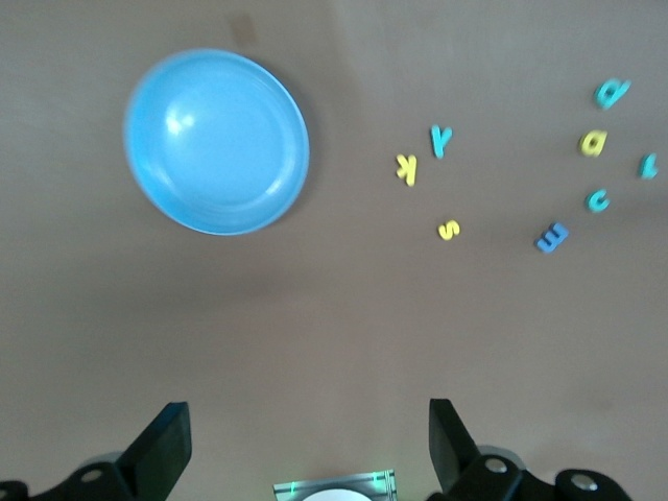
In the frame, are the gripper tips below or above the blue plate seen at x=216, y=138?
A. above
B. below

B

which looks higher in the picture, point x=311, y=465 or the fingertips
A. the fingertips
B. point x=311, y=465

A

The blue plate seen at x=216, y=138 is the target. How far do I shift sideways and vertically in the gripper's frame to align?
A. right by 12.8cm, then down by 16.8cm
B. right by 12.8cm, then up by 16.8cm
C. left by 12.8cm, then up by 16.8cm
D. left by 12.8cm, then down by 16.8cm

C

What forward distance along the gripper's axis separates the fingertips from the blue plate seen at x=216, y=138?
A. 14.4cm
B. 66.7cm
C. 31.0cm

C

